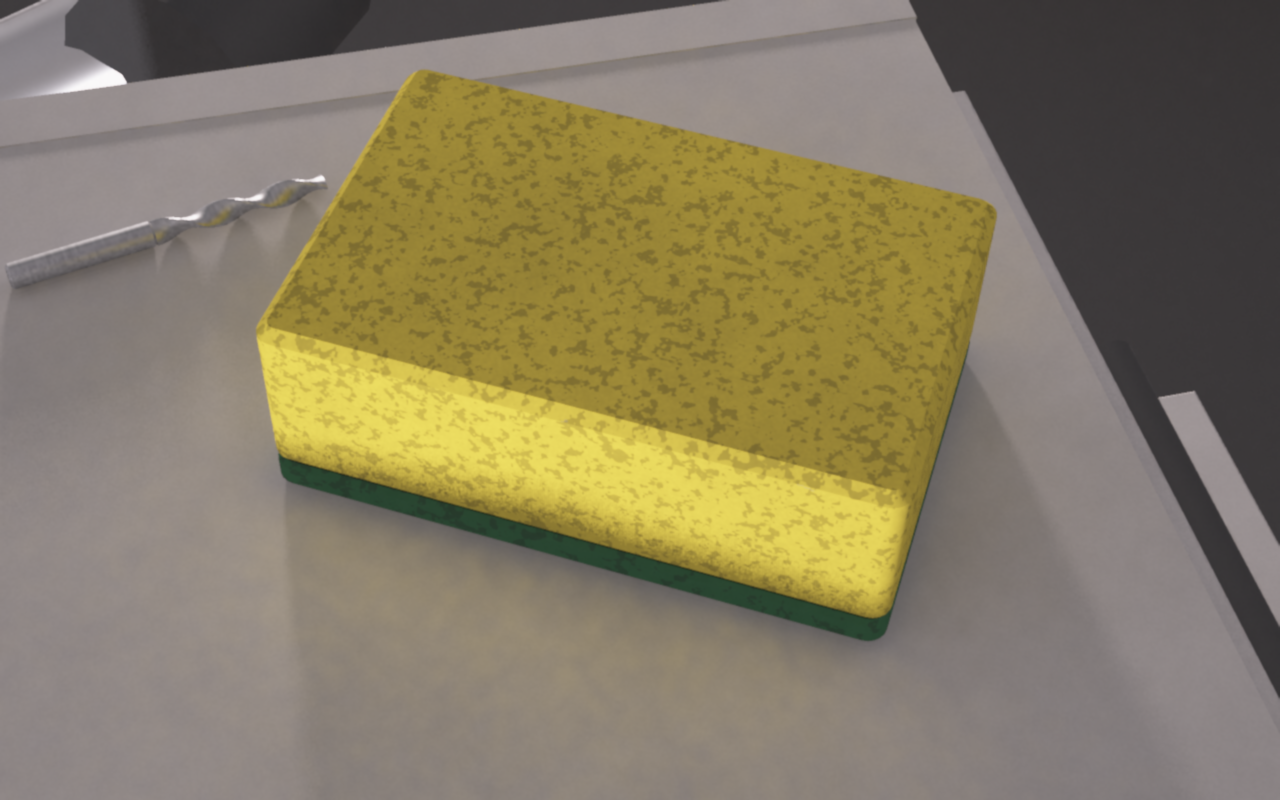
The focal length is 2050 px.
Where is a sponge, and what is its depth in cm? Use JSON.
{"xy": [630, 348], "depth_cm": 33.7}
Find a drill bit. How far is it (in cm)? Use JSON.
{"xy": [151, 233], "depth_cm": 40.2}
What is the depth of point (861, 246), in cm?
35.4
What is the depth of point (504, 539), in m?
0.36
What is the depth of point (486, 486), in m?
0.35
